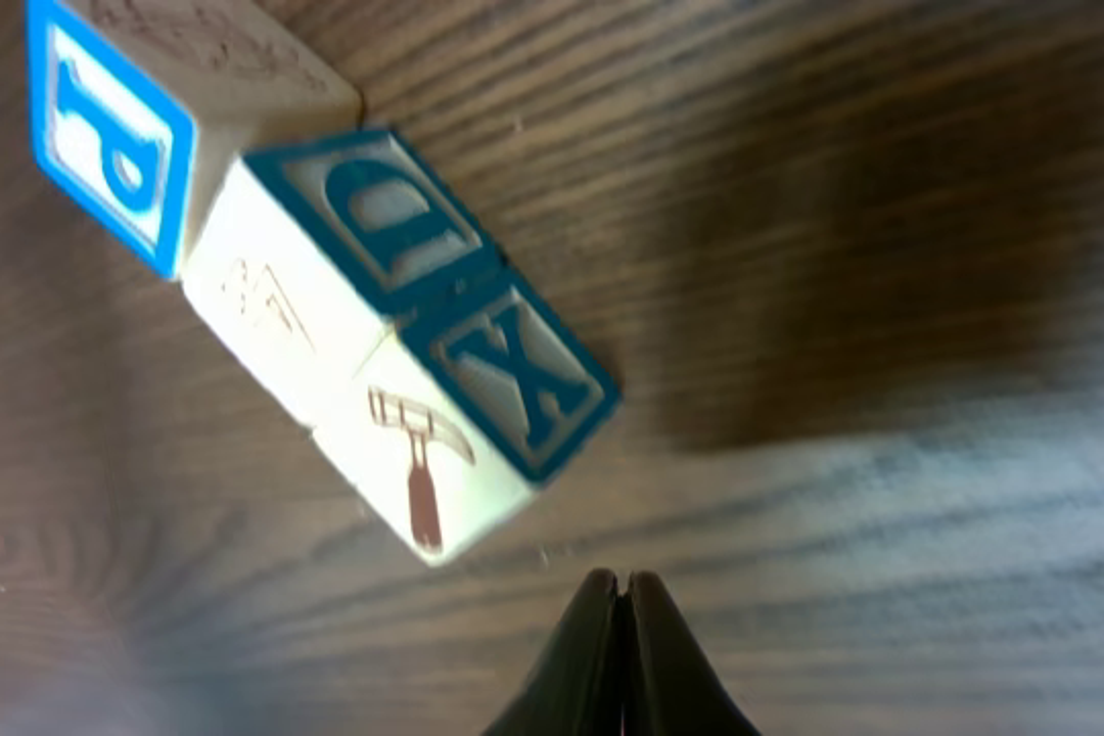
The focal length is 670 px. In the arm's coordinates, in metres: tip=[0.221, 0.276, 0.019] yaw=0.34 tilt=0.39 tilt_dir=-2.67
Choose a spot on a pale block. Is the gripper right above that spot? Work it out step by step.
Pale block: at (178, 82)
Going straight down, the gripper lands at: (680, 491)
Offset right in the picture: about -0.065 m
Offset up in the picture: about 0.068 m
Picture right, in the arm's axes = (cos(yaw), sin(yaw)) = (cos(0.34), sin(0.34)) = (0.943, 0.333)
Picture up, in the arm's axes = (-sin(yaw), cos(yaw)) = (-0.333, 0.943)
Move = offset right * picture right + offset up * picture up = -0.065 * (0.943, 0.333) + 0.068 * (-0.333, 0.943) = (-0.084, 0.042) m
Goal = tip + move = (0.221, 0.276) + (-0.084, 0.042) = (0.137, 0.318) m
Distance to move = sqrt((-0.084)^2 + 0.042^2) = 0.094 m
Lined up (within 0.02 m)? 0.094 >= 0.02, so no
